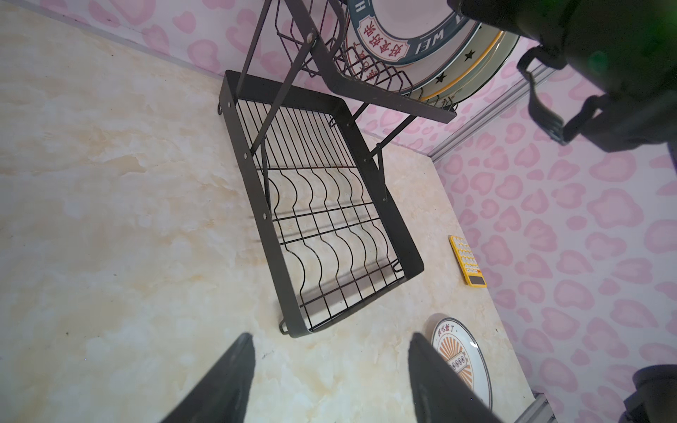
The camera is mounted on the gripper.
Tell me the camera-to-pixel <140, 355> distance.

24.5 cm

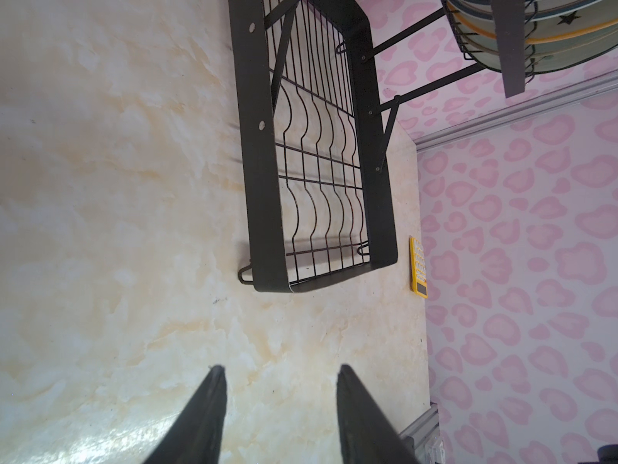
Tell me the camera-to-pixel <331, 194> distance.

42.1 cm

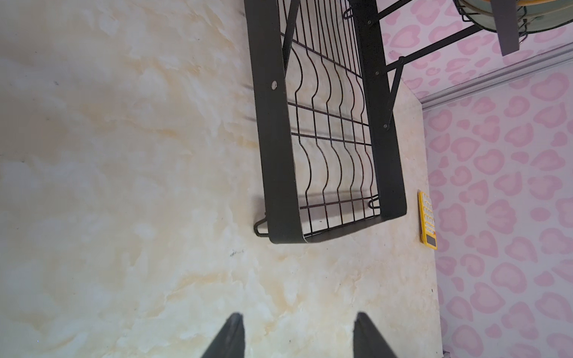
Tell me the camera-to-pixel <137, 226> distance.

21.2 cm

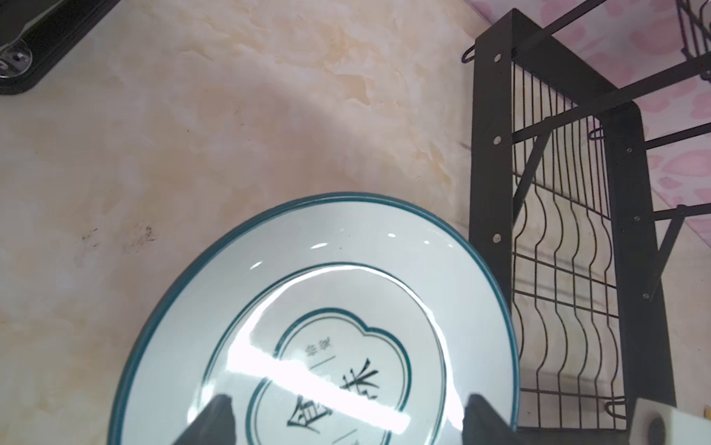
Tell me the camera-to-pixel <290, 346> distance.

17.0 cm

